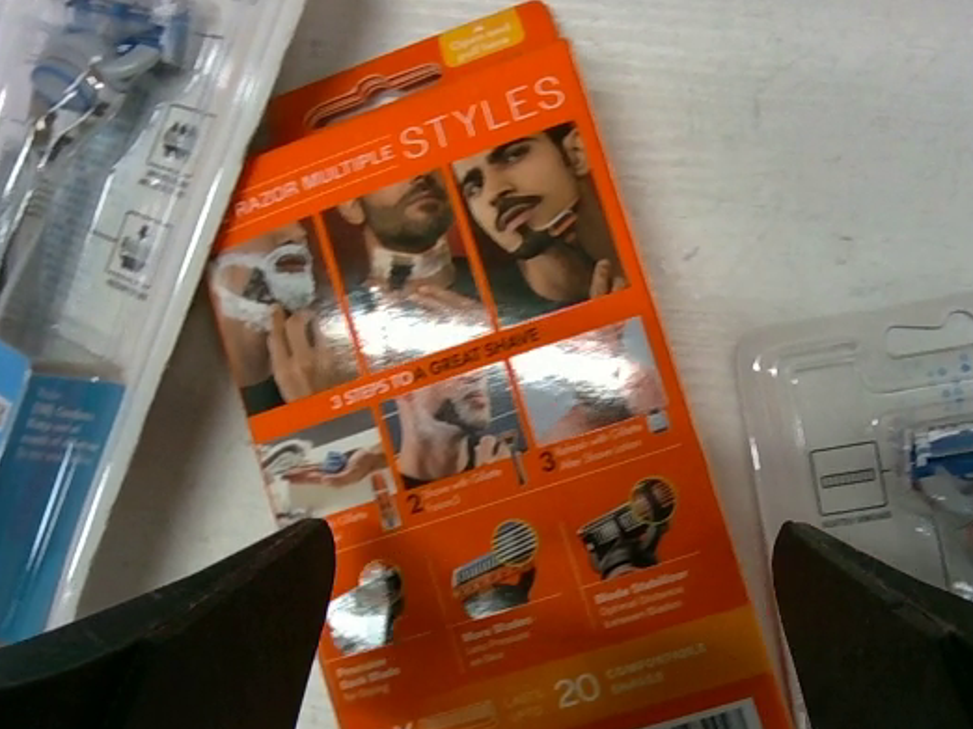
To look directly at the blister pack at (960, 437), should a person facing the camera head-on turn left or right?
left
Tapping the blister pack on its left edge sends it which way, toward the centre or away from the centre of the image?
away from the centre
